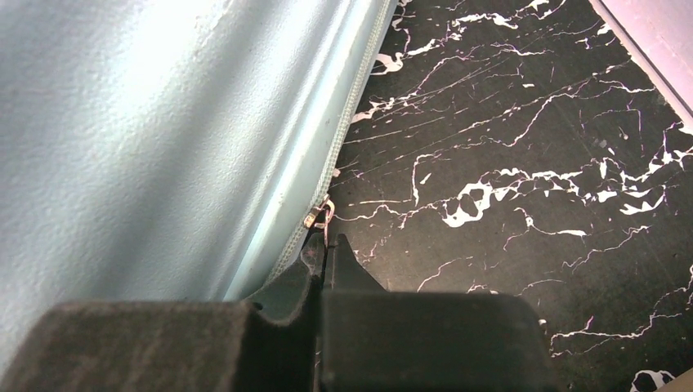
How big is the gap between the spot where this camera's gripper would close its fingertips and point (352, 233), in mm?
98

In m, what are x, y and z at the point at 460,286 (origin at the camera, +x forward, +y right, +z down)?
(0.236, 0.076, 0.058)

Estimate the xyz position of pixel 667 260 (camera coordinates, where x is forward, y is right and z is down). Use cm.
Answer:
(23.9, 21.8, 4.2)

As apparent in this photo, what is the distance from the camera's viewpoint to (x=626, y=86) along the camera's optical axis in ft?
0.90

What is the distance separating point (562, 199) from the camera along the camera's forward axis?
0.822ft

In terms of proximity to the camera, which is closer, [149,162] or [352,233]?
[149,162]

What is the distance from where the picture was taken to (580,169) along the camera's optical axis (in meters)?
0.26

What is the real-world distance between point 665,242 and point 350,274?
263mm

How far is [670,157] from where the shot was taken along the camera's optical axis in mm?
258

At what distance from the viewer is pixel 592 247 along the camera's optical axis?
24.2 centimetres

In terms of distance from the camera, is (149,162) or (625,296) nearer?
(149,162)

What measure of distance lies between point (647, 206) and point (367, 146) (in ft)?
0.67

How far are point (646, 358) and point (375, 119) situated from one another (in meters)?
0.24

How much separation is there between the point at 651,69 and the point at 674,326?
0.19 m

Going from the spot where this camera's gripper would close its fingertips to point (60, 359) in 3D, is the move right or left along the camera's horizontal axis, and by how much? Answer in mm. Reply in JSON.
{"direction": "left", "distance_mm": 17}

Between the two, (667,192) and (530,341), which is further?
(667,192)

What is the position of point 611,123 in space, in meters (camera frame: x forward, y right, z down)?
(0.265, 0.200, -0.058)

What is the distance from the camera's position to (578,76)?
276mm

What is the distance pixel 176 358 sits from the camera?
3.0 centimetres

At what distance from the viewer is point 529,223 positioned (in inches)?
9.70

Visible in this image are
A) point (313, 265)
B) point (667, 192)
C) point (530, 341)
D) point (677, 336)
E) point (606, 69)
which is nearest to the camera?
point (530, 341)

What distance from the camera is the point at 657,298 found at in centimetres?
23.3

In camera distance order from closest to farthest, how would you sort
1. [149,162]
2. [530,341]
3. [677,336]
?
[530,341] < [149,162] < [677,336]

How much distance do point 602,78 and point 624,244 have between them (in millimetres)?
131

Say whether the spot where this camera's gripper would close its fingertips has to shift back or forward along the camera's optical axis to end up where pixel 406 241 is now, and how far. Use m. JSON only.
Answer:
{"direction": "forward", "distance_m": 0.095}

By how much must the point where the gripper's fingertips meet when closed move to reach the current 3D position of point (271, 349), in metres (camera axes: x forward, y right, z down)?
(-0.102, -0.002, 0.002)
